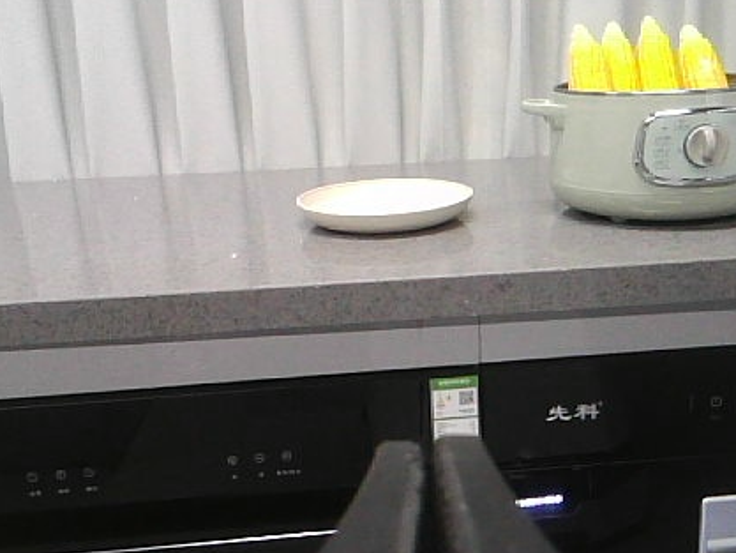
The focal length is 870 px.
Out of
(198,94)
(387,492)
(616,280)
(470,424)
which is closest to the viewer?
(387,492)

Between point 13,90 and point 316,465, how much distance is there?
0.864 metres

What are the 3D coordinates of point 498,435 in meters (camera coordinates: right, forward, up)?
(0.119, 0.798, -0.146)

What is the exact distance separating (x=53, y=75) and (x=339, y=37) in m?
0.432

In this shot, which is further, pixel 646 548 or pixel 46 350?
pixel 646 548

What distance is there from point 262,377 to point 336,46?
722mm

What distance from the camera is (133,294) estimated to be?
75.5cm

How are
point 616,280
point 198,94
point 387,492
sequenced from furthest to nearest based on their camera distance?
point 198,94 > point 616,280 > point 387,492

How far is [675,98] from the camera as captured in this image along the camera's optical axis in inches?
32.51

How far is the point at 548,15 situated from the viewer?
1.335 m

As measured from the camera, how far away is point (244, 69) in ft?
4.440

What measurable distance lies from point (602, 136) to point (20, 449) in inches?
24.00

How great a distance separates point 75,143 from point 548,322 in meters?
0.901

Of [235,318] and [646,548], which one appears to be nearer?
[235,318]

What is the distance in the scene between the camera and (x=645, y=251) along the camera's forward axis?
783 mm

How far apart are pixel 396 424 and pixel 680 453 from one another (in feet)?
0.878

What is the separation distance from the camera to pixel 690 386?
0.787 meters

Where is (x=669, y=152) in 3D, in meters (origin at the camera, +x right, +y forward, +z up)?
(0.288, 0.826, 0.118)

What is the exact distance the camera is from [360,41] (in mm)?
1332

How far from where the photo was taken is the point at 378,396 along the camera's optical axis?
30.72 inches

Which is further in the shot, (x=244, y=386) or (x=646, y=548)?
(x=646, y=548)

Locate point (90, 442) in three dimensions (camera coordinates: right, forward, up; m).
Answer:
(-0.243, 0.794, -0.146)

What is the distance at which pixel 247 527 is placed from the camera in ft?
2.645
